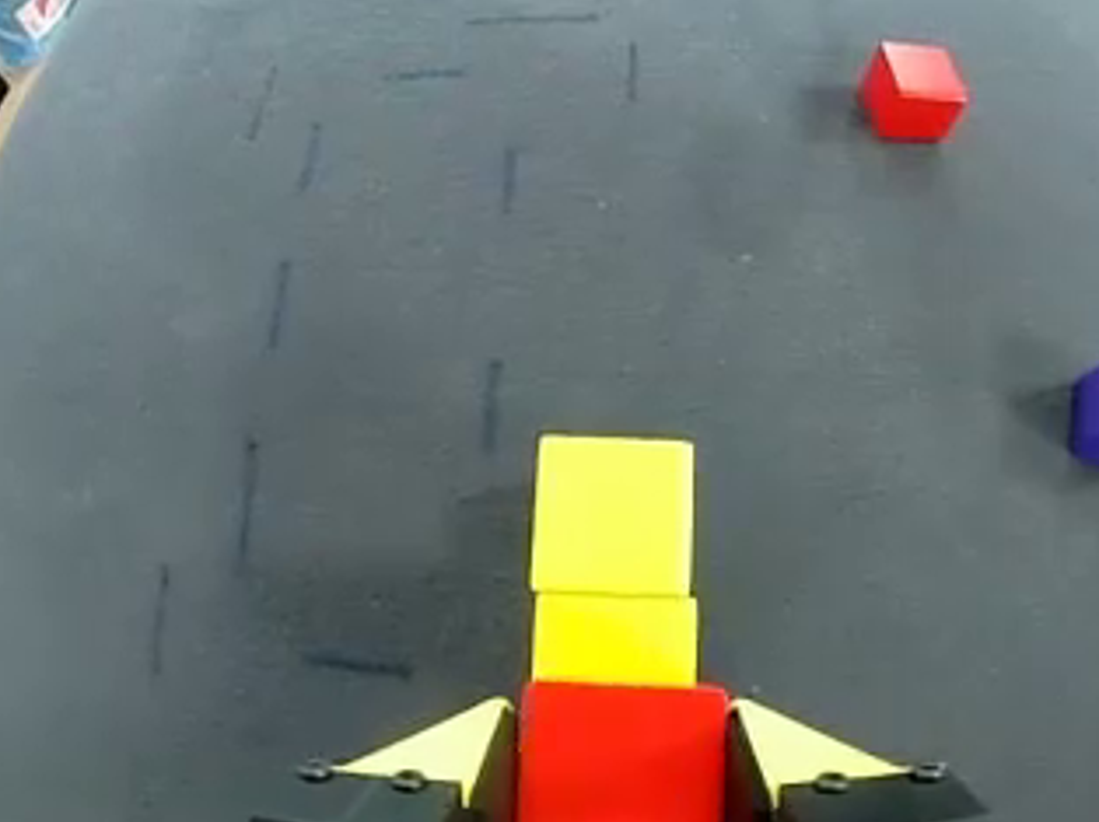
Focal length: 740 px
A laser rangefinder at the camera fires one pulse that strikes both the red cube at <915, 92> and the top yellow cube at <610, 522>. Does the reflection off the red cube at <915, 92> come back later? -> yes
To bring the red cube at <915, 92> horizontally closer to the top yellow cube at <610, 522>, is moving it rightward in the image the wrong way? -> yes
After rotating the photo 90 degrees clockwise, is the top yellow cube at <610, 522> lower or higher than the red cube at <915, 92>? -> higher
